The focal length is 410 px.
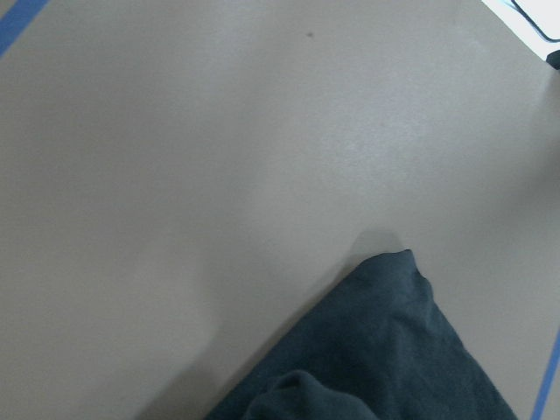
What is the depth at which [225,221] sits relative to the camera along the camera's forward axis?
220mm

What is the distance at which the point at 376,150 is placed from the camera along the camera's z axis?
0.260m

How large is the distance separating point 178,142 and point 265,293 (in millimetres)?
94

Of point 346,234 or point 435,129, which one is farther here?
point 435,129

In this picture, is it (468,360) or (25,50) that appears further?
(468,360)

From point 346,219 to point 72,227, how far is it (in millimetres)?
150

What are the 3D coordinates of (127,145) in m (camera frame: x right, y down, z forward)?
(-0.077, -0.034, 0.205)

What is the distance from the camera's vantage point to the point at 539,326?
298mm

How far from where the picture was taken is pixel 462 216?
0.281m

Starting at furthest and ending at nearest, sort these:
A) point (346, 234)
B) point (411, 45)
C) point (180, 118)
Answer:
point (411, 45)
point (346, 234)
point (180, 118)

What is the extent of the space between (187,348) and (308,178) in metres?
0.115

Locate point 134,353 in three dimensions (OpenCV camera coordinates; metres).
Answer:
(-0.071, 0.069, 0.198)

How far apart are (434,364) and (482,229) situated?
101mm

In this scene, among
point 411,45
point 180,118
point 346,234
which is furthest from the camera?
point 411,45

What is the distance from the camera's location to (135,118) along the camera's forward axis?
0.207 meters

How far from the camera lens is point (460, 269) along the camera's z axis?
27.6cm

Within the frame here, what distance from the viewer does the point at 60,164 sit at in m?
0.193

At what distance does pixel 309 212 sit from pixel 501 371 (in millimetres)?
180

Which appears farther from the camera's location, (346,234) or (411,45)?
(411,45)

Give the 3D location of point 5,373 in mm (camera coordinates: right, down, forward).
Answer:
(-121, 71, 178)

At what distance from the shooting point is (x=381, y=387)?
229 millimetres

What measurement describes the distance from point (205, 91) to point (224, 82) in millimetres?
12

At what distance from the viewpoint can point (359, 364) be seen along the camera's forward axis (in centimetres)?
22.7
